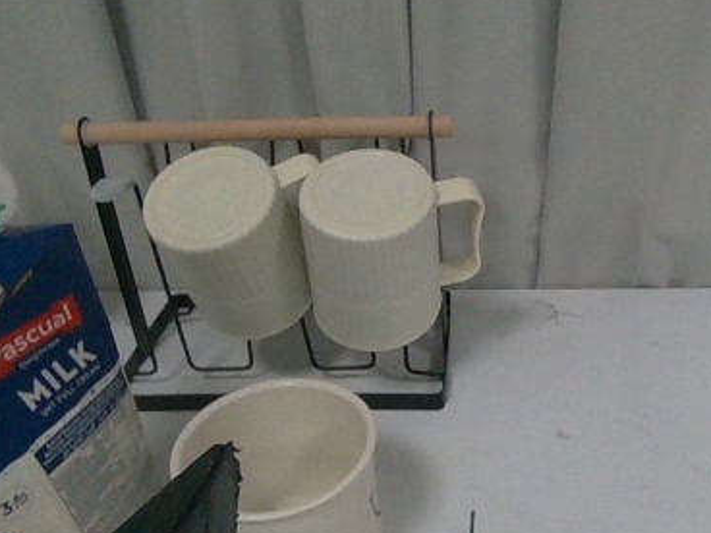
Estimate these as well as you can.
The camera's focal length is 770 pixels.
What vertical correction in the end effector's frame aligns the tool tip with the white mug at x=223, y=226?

4.5 inches down

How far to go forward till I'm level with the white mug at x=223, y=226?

11.7 inches

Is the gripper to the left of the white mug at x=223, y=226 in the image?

nope

